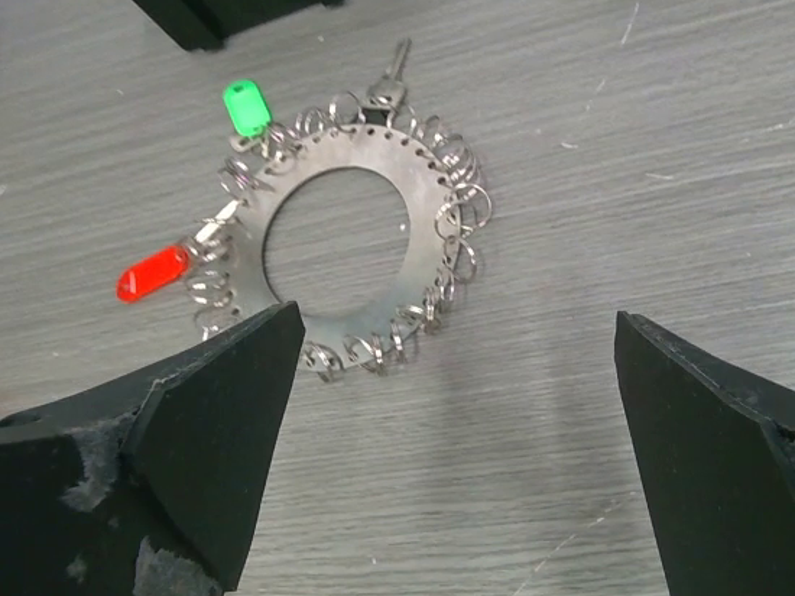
- Viewing this image upside down (turned, not mirrored), which side of the red-headed key seen at (152, 274) is the plain silvery key seen at (388, 94) on, left or right?
= left
- The green-headed key seen at (247, 106) is not as close as the plain silvery key seen at (388, 94) to which side edge of the photo, right or left?
= right
- To put the green-headed key seen at (247, 106) at the image centre by turning the camera, should the camera turn right or left?
= left
